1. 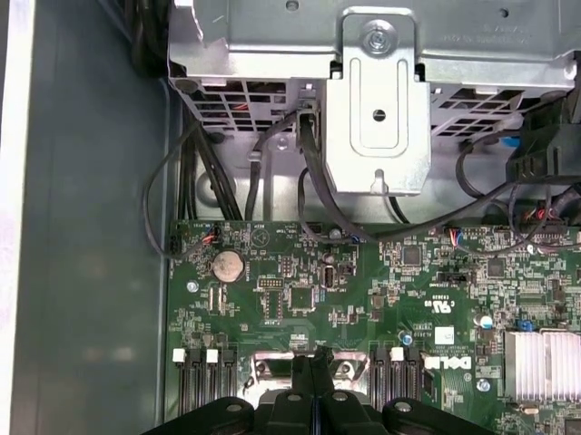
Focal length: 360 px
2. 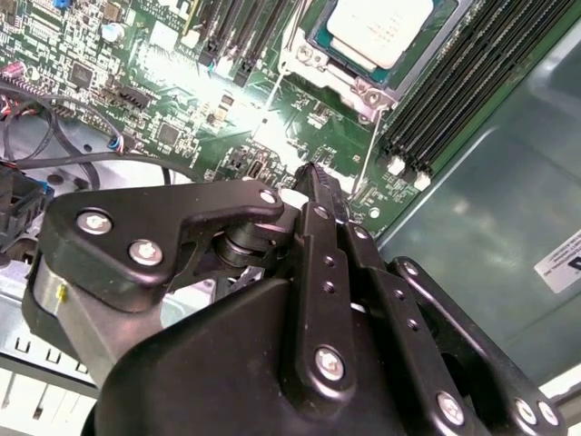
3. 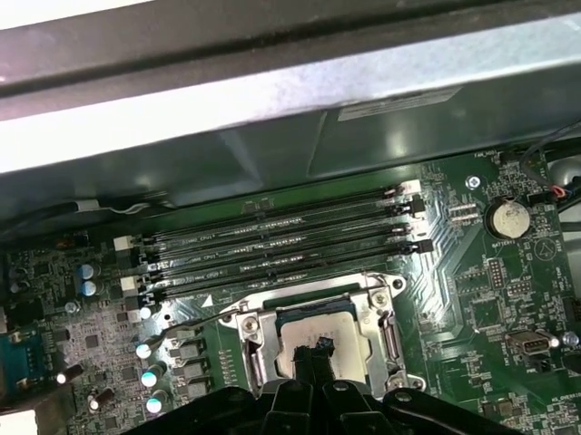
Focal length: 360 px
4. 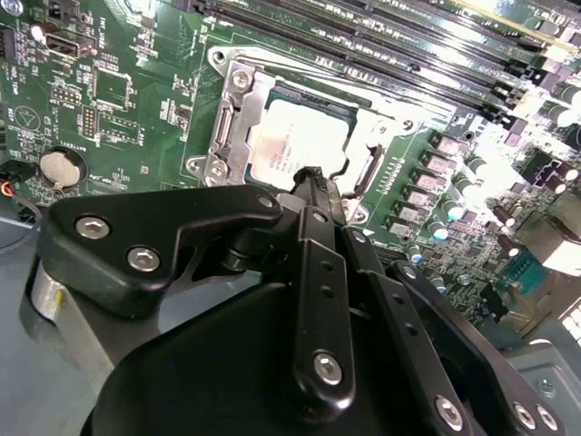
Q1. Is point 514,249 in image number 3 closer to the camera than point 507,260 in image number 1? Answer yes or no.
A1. Yes.

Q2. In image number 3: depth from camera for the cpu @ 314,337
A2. ~7.4 in.

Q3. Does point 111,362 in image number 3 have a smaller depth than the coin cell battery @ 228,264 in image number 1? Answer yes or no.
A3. Yes.

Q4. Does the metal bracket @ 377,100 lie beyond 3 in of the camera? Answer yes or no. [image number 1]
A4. Yes.

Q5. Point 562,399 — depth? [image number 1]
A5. ~9.4 in.

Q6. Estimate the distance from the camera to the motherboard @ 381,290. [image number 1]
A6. ~9.6 in.

